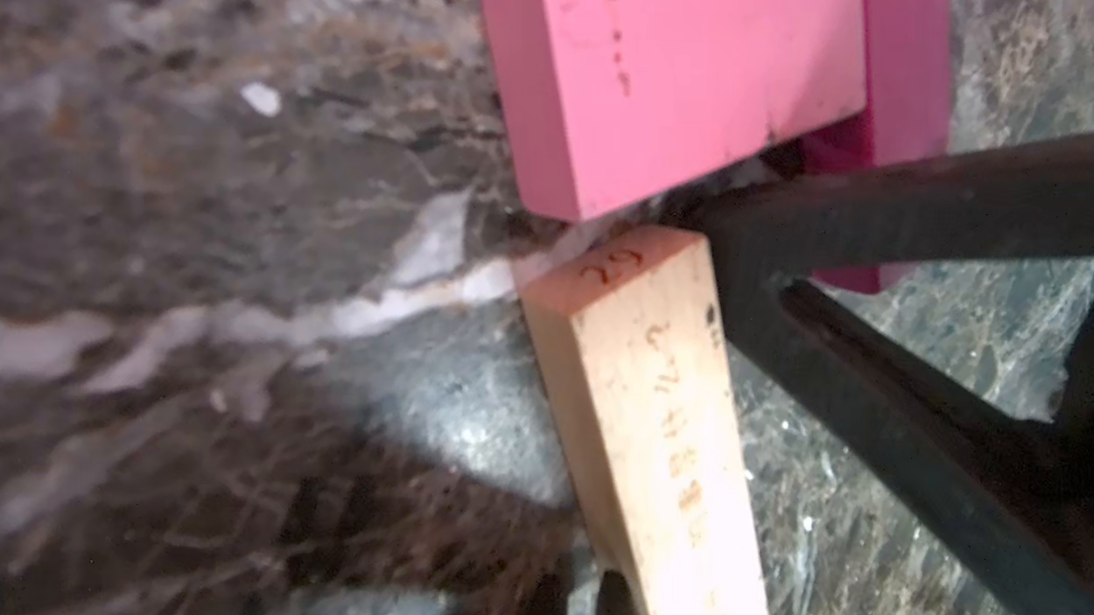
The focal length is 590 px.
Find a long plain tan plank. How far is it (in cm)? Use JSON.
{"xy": [623, 314], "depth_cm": 7.9}
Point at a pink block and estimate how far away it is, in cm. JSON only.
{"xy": [676, 48], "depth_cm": 7.4}
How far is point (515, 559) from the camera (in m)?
0.09
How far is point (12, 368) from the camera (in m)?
0.06
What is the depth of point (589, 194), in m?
0.07
